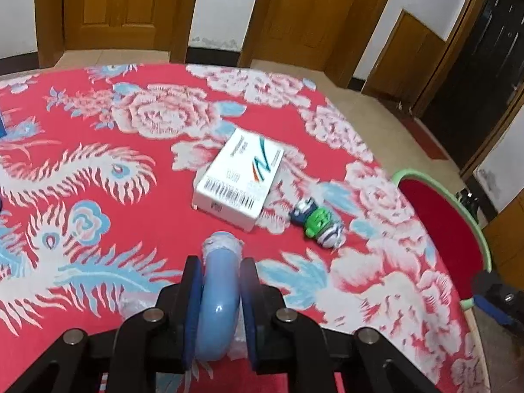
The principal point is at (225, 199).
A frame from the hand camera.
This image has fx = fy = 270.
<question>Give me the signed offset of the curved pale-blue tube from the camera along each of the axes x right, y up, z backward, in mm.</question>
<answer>(-2, -42, -89)</answer>
